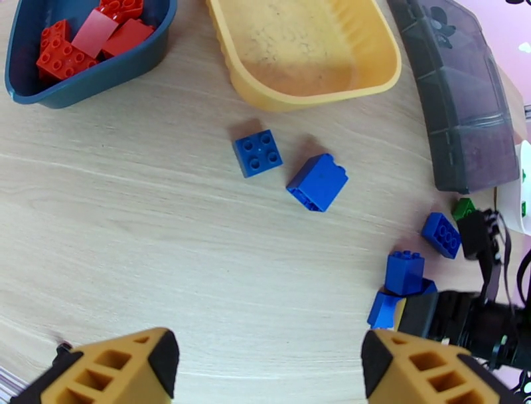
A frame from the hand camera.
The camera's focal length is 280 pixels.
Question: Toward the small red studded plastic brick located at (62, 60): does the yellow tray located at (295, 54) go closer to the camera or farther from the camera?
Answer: closer

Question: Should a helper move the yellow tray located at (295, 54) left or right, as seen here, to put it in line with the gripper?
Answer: left

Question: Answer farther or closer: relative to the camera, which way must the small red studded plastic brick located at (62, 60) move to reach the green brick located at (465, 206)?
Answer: farther

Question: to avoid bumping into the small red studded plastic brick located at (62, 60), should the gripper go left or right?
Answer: right

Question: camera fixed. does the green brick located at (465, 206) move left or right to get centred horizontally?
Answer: left

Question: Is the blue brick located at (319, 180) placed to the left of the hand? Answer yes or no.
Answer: no

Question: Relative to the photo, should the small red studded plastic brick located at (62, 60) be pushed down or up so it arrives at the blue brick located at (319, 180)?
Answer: down

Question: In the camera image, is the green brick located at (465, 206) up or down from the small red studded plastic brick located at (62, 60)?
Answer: down

